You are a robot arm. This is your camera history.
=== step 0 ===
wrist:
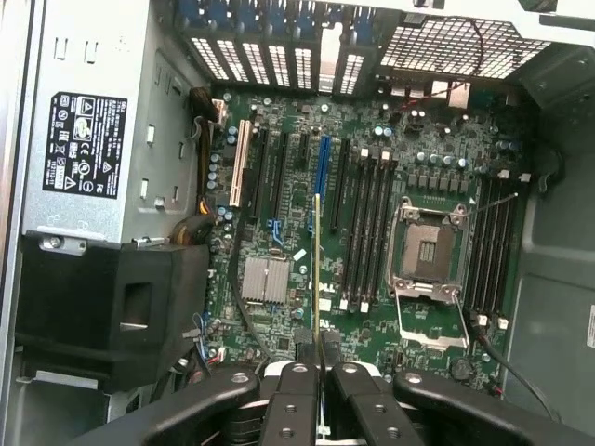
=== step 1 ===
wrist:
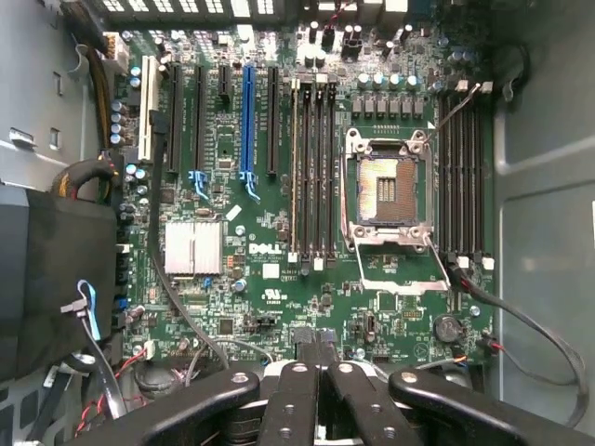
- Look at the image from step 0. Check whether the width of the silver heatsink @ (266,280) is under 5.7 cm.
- Yes.
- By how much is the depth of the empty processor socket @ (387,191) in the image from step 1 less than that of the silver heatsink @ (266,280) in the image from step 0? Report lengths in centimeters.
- 6.6 cm.
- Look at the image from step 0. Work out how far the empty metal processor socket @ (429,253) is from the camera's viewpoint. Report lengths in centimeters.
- Around 36.7 cm.
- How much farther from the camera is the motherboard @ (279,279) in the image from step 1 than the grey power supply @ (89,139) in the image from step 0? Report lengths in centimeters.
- 6.9 cm.
